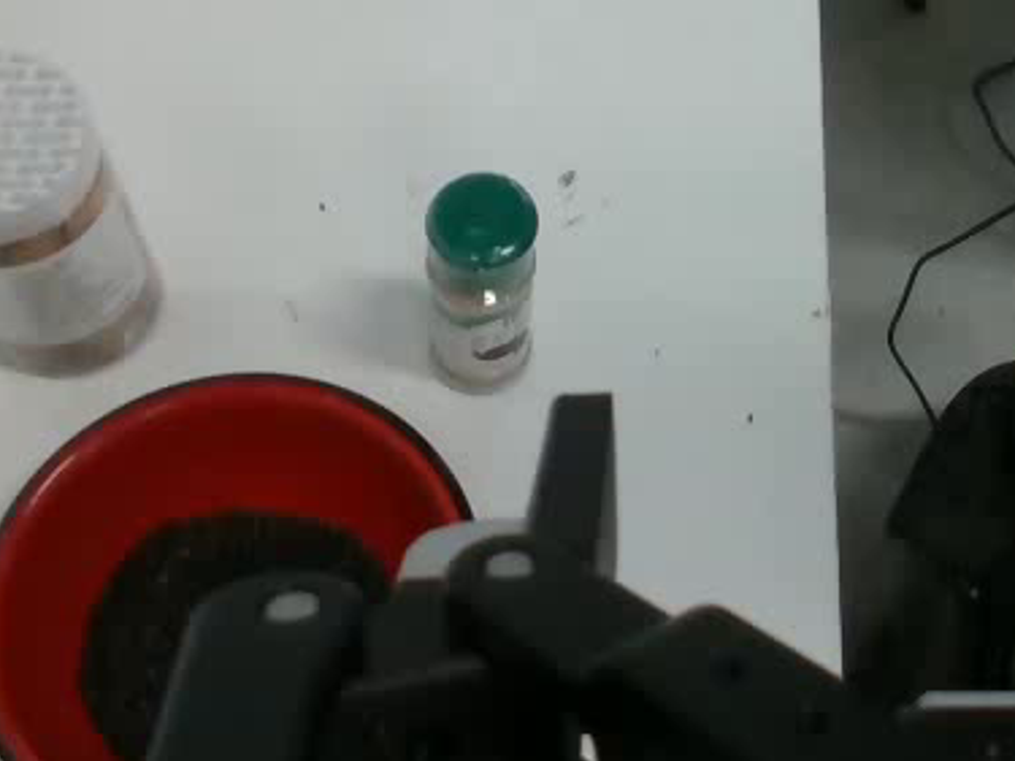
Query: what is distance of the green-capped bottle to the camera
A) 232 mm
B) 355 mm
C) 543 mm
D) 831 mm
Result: C
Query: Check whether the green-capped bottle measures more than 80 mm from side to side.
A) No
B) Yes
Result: A
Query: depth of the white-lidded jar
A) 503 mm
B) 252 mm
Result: A
